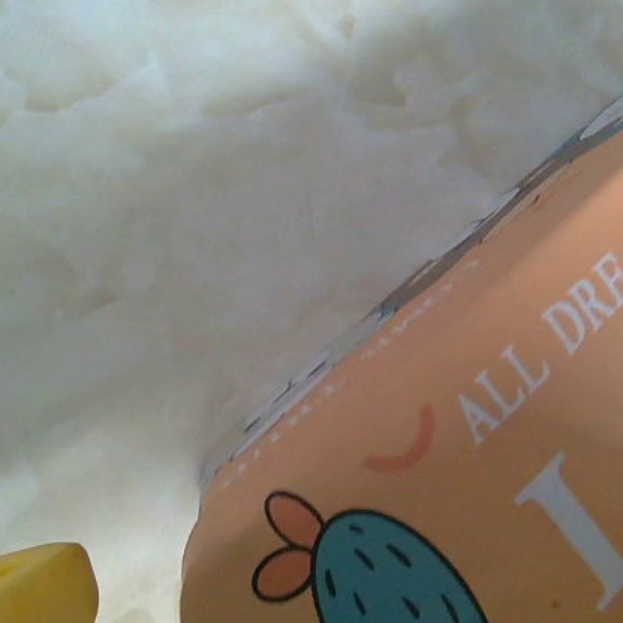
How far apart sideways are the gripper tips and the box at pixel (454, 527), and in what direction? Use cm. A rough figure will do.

right by 1

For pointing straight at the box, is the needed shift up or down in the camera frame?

up

